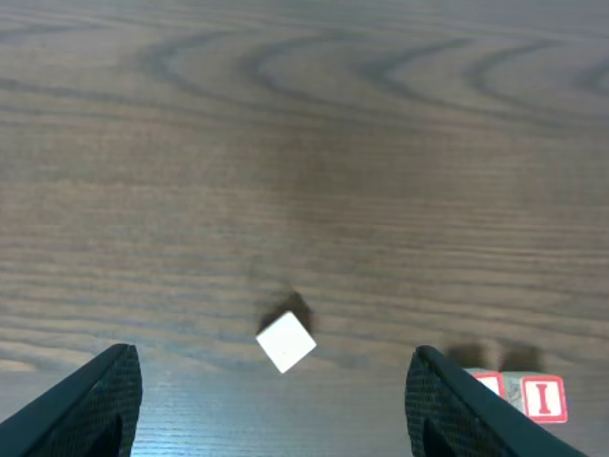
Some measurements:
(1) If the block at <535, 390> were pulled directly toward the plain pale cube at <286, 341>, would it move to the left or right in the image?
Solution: Left.
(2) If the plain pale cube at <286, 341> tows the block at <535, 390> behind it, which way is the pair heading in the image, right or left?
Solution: Left.
